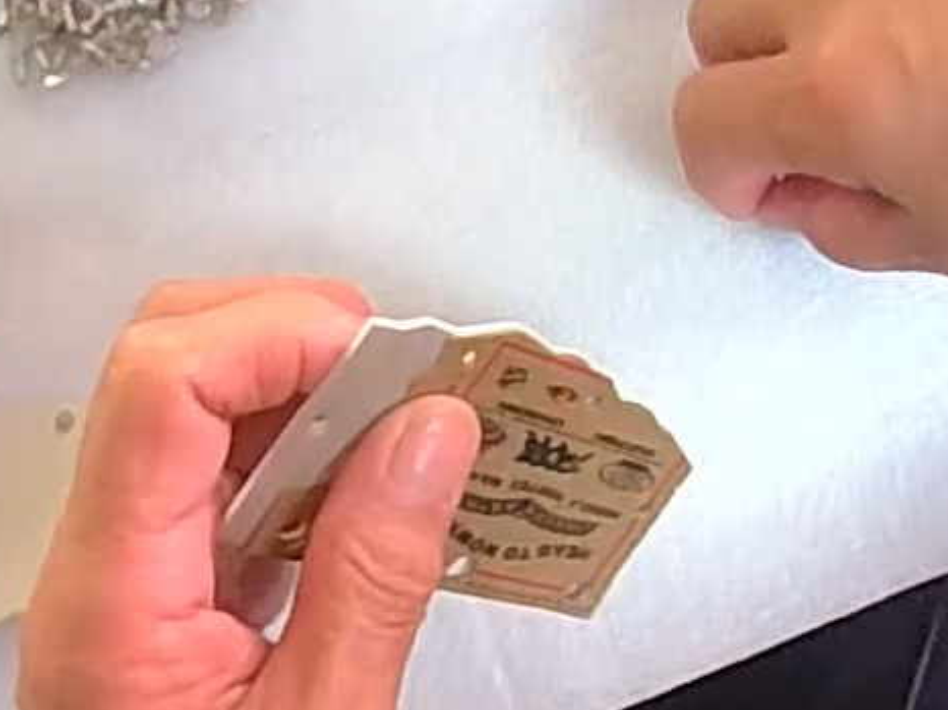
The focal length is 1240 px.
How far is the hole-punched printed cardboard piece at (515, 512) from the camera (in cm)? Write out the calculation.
Edges: (243, 479), (690, 470)
True span ≈ 8.3 cm
Span in the image = √((690 - 243)² + (479 - 470)²) = 447 px
Distance from the camera = focal length × true span / span in the image = 1240 × 8.3 / 447 = 23.0 cm
